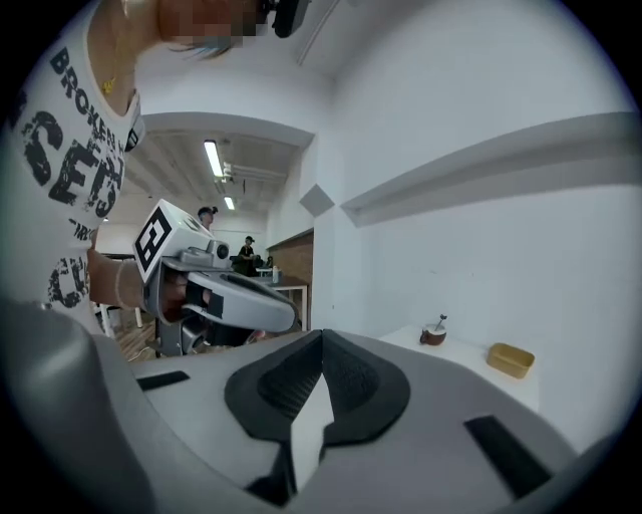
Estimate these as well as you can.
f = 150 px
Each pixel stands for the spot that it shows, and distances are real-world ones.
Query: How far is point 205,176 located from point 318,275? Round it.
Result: That's roughly 467 centimetres.
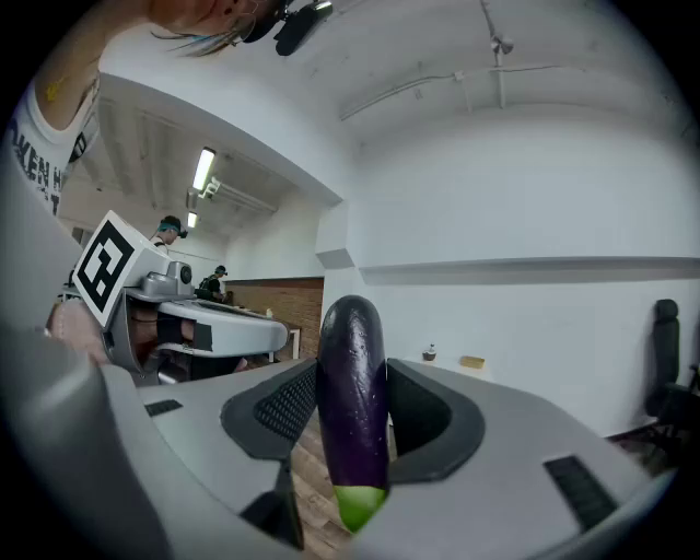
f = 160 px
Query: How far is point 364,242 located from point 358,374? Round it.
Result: That's roughly 160 centimetres.
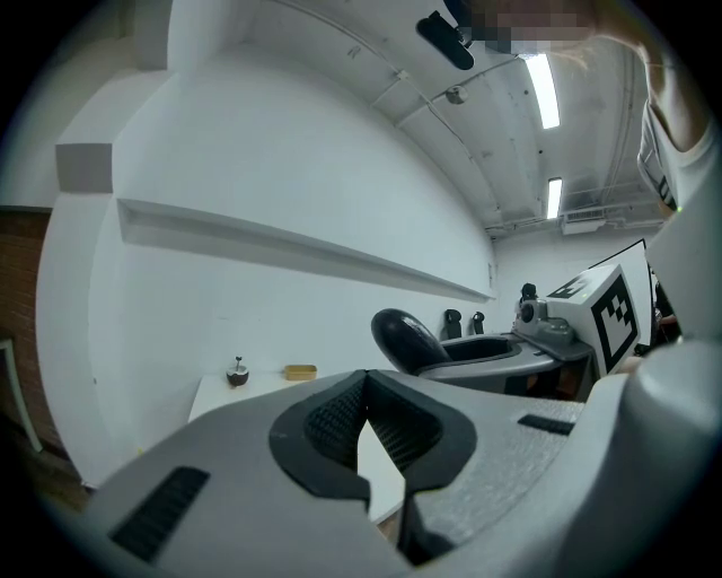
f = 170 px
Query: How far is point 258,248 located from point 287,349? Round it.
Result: That's roughly 58 centimetres.
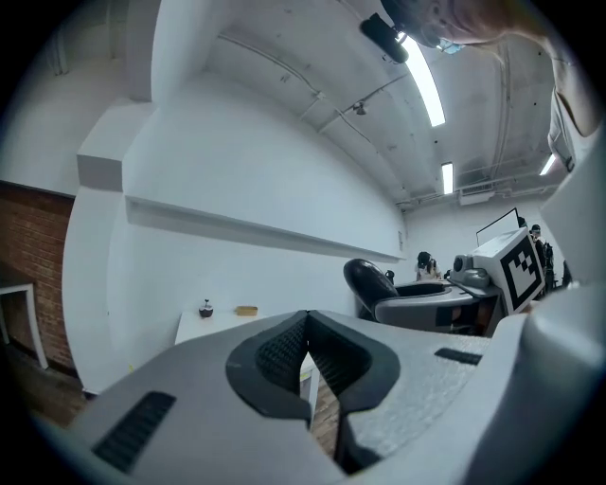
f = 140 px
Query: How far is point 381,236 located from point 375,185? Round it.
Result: That's roughly 122 centimetres.
